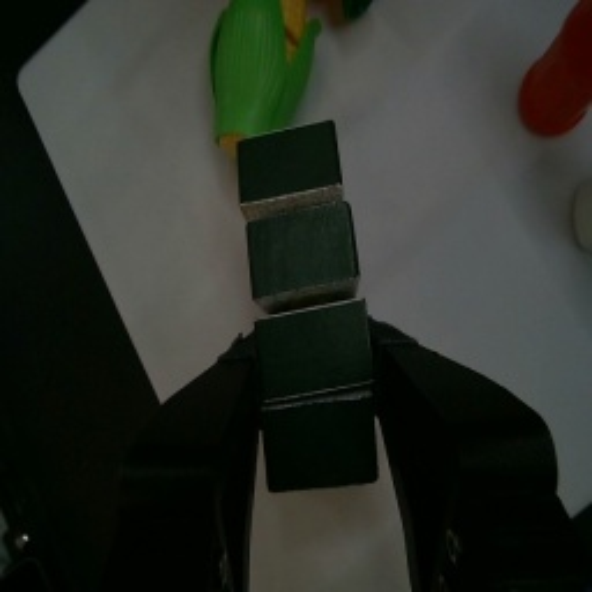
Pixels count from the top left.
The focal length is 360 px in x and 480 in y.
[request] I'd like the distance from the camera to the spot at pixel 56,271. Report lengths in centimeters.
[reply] 19.0 cm.
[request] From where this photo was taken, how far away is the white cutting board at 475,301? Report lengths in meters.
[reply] 0.163 m.
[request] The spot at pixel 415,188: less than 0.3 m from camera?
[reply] Yes.
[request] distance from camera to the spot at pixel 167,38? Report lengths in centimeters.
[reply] 19.4 cm.
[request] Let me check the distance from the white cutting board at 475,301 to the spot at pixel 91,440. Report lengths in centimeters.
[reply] 19.1 cm.
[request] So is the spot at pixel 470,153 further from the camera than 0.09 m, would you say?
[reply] Yes.
